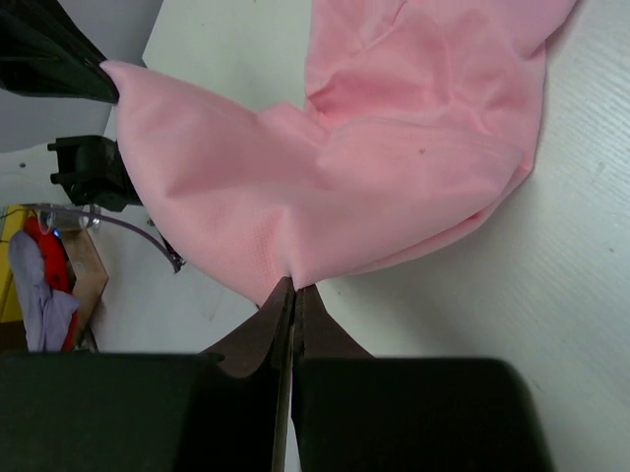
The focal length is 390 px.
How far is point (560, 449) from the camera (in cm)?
23.9
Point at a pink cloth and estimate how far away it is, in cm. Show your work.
Pixel: (374, 167)
Opposite edges: (139, 195), (545, 76)
Apparent size = sqrt((545 - 139)^2 + (195 - 76)^2) = 423 px
True size: about 25.9 cm
Depth = focal length * true size / apparent size = 390 * 25.9 / 423 = 23.9 cm
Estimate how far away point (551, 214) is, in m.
0.248
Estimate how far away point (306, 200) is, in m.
0.171
